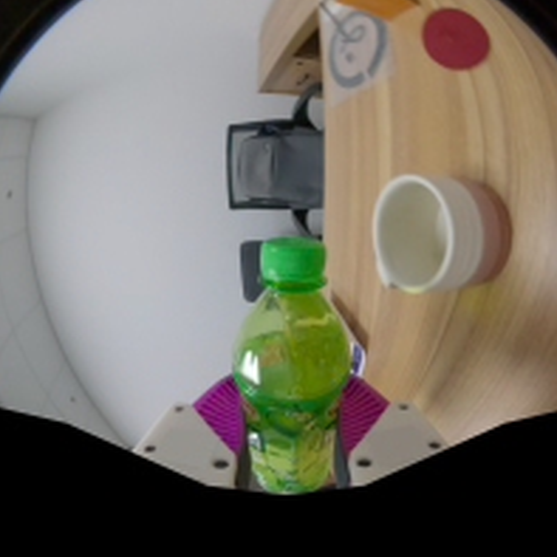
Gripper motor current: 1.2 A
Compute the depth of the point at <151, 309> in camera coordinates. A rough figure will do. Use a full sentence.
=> Measured from the camera, the point at <151, 309> is 152 cm away.
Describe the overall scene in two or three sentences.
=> A gripper with purple finger pads holds a clear green bottle with a green cap. Beside it is a light wooden surface with a pale cup and a round red item on it, and a dark office chair stands near a white wall. The view appears turned on its side.
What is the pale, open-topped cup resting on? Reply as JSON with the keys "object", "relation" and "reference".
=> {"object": "cup", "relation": "on", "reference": "wooden table"}
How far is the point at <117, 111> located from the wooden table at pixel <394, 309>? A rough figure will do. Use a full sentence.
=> The vector from the point at <117, 111> to the wooden table at pixel <394, 309> has a length of 169 cm.
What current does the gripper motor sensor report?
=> 1.2 A
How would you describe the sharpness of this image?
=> Slightly blurry and low resolution
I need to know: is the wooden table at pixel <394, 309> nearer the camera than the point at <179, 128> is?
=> yes
